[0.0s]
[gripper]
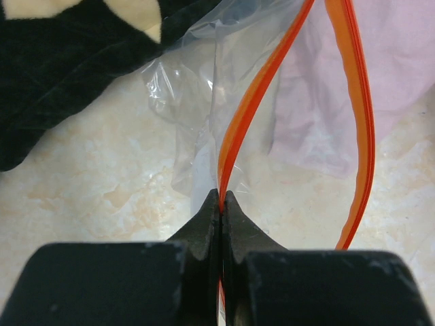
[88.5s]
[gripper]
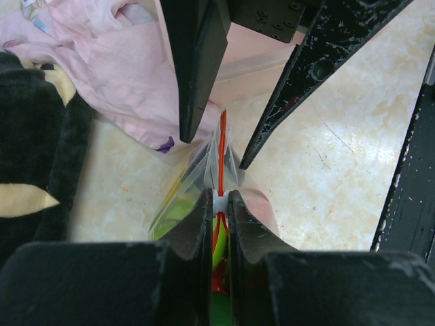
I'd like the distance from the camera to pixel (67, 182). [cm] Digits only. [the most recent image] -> 33.8
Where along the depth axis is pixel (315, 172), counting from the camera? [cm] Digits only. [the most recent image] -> 36.9
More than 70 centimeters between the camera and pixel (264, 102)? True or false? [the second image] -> false
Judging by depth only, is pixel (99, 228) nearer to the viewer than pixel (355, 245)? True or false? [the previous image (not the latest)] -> false
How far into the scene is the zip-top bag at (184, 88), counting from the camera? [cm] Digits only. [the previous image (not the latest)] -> 33.1
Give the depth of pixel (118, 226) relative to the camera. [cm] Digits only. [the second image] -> 38.5
